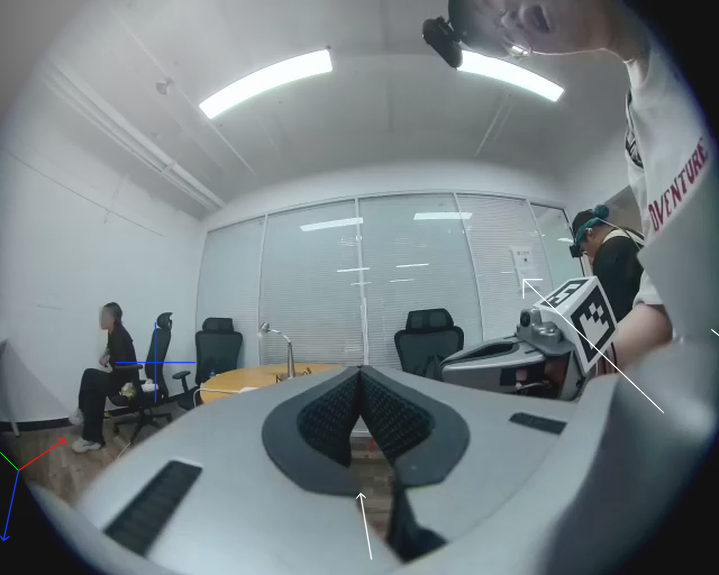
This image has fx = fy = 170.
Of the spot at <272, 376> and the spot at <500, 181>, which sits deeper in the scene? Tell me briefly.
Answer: The spot at <500, 181> is the farther one.
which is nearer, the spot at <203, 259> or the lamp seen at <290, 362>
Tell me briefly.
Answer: That would be the lamp seen at <290, 362>.
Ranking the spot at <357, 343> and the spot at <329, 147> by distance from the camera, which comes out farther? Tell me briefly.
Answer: I'd go with the spot at <329, 147>.
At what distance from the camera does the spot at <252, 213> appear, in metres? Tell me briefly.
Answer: The depth is 1.86 m.
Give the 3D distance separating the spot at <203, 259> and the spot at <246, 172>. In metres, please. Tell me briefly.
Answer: Around 1.47 m.
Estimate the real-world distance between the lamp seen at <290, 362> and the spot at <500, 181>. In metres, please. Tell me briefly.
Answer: Around 2.92 m, point to point.
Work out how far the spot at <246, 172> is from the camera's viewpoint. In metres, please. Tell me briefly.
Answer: Roughly 2.05 m.
